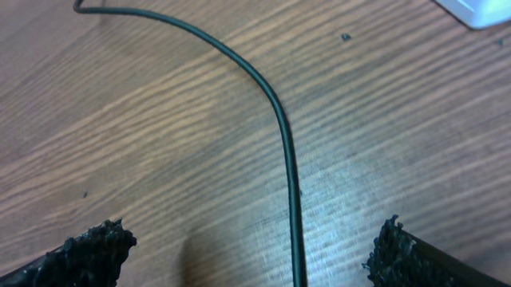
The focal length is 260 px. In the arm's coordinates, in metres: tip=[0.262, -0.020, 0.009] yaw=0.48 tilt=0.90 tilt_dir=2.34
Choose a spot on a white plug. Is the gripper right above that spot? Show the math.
White plug: at (481, 13)
Where the gripper would land: (270, 241)
Error right in the image ~ 0.101 m
Error up in the image ~ 0.092 m
Image right, in the arm's axes = (cos(yaw), sin(yaw)) = (cos(0.48), sin(0.48)) = (0.887, 0.462)
Image up, in the arm's axes = (-sin(yaw), cos(yaw)) = (-0.462, 0.887)
Move = error right * image right + error up * image up = 0.101 * (0.887, 0.462) + 0.092 * (-0.462, 0.887) = (0.047, 0.128) m
Goal = tip + move = (0.262, -0.020) + (0.047, 0.128) = (0.309, 0.108) m
Length of the move = sqrt(0.047**2 + 0.128**2) = 0.136 m
Lined up (within 0.02 m)? 0.136 >= 0.02, so no
